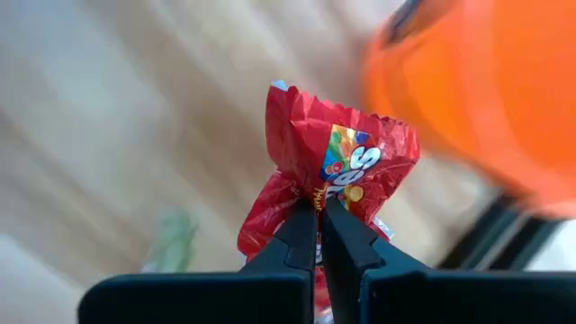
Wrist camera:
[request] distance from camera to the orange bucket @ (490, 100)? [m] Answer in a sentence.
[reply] The depth of the orange bucket @ (490, 100) is 0.114 m.
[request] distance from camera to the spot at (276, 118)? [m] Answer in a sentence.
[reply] The depth of the spot at (276, 118) is 0.101 m.
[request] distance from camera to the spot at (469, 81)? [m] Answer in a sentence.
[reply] The depth of the spot at (469, 81) is 0.113 m.
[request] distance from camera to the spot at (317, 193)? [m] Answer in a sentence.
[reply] The depth of the spot at (317, 193) is 0.100 m.
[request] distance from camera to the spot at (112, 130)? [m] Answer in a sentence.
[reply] The depth of the spot at (112, 130) is 0.194 m.
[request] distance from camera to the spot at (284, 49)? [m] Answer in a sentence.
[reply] The depth of the spot at (284, 49) is 0.224 m.
